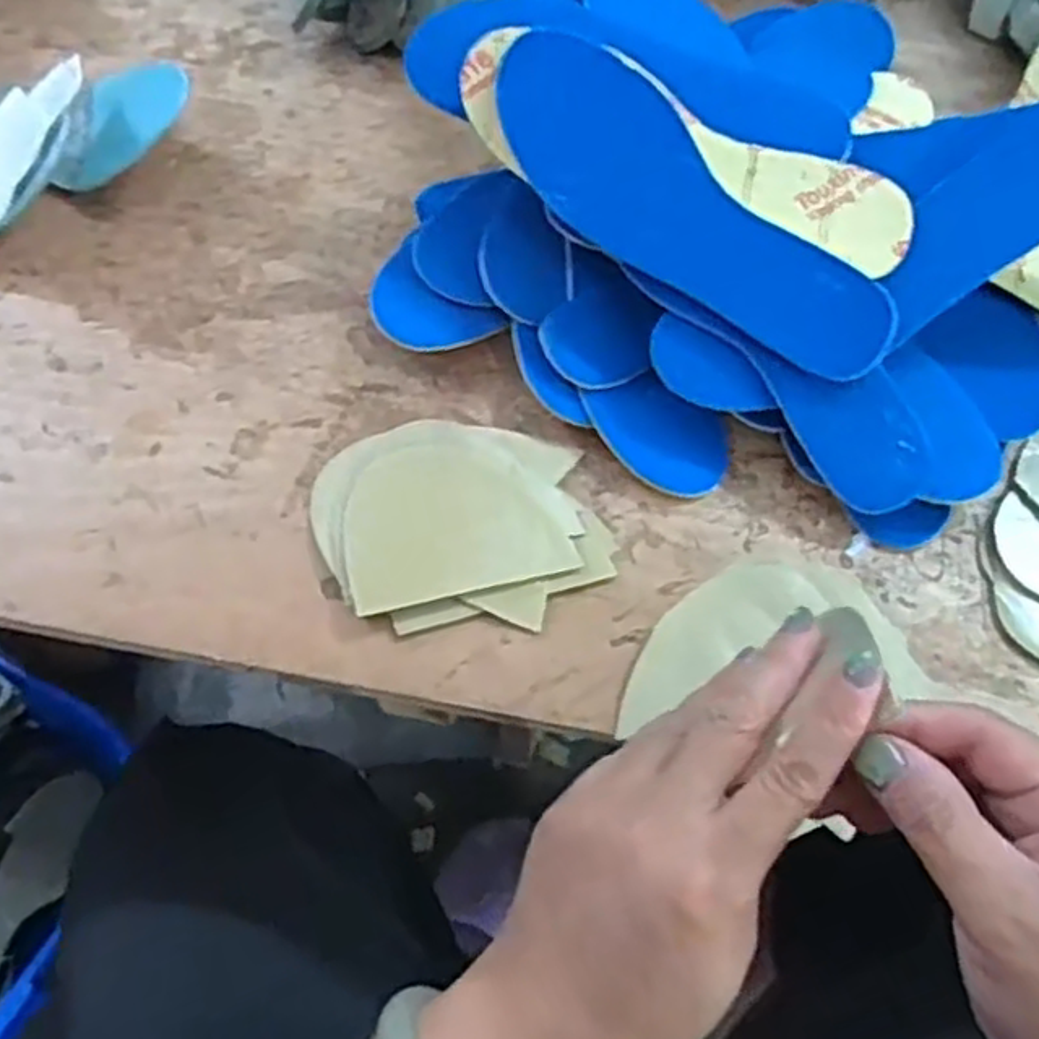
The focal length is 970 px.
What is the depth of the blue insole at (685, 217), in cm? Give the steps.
Edges: (503, 60), (860, 374)
Real size ≈ 22.9 cm
Size in pixels = √((860 − 503)² + (374 − 60)²) = 475 px
Depth = focal length × real size / size in pixels = 970 × 22.9 / 475 = 46.8 cm
